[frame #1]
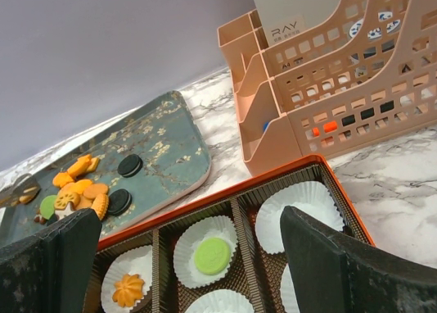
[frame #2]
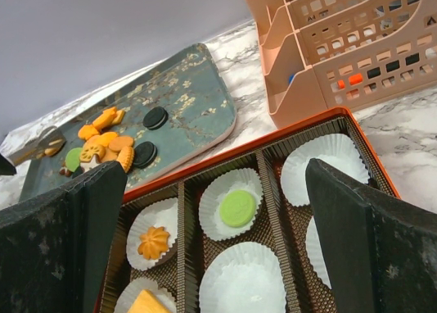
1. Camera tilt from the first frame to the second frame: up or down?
Down.
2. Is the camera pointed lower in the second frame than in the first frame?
Yes.
